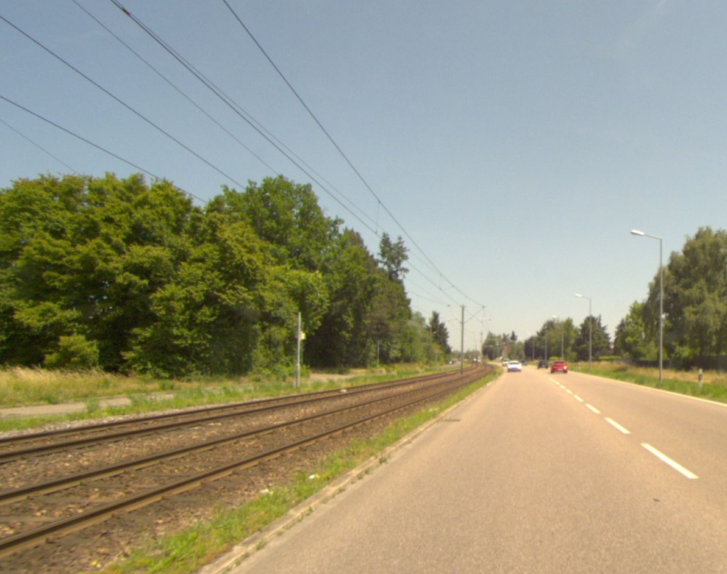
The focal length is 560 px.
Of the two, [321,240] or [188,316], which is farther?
[321,240]

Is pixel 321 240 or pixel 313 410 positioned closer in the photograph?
pixel 313 410

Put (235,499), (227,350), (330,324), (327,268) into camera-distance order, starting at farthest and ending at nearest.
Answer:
(330,324), (327,268), (227,350), (235,499)

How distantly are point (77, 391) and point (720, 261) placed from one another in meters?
50.5

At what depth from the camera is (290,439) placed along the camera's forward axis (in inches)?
488

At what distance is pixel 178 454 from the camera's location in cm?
1078

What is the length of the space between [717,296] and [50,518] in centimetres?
5281

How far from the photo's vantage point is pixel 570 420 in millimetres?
13860

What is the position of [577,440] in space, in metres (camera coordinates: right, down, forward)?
(4.29, 3.06, 10.34)

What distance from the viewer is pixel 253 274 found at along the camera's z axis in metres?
35.3

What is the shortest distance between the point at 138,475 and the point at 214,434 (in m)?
4.47

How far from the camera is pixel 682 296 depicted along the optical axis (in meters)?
47.3

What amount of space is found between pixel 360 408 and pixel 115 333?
2066 cm

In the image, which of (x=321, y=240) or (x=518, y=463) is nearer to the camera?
(x=518, y=463)

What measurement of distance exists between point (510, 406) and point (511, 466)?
10.9 meters

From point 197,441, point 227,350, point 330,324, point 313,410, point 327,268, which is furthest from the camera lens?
point 330,324

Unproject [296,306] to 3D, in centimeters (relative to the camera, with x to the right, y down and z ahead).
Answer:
(-454, 168, 4615)

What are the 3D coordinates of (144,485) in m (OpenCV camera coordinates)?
(-2.81, 2.73, 8.38)

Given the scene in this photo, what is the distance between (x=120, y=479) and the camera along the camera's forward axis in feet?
28.2

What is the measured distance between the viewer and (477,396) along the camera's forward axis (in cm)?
2417

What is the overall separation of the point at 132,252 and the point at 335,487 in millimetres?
27418

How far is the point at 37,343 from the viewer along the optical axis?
35.4 meters

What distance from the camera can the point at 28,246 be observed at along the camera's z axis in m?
35.5
